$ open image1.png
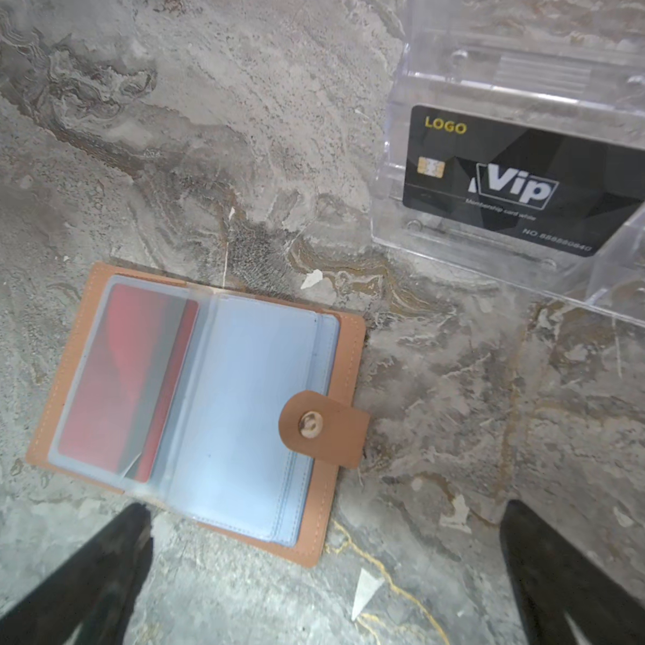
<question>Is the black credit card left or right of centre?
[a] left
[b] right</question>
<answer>b</answer>
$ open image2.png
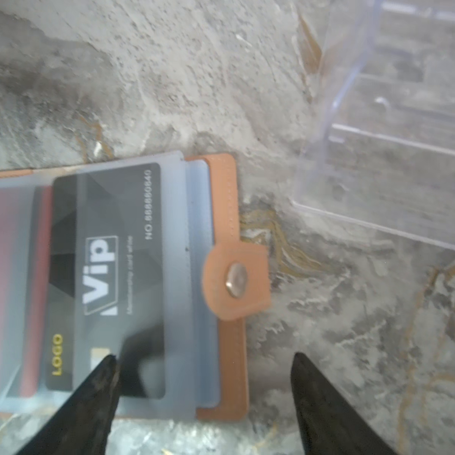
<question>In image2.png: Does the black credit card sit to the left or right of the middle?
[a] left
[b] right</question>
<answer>a</answer>
